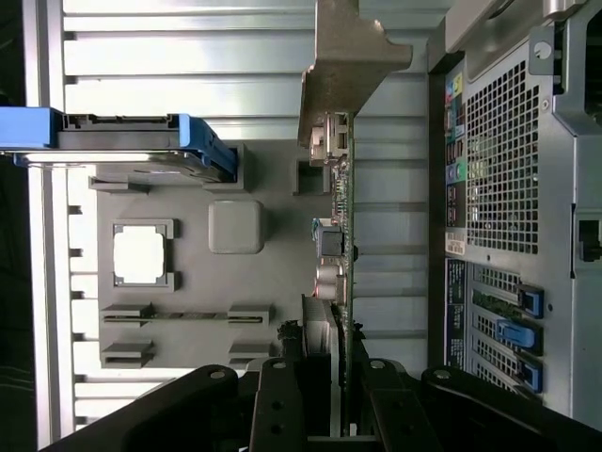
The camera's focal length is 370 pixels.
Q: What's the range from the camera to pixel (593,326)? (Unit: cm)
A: 17.6
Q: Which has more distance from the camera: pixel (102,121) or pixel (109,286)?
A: pixel (109,286)
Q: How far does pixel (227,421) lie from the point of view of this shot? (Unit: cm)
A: 9.9
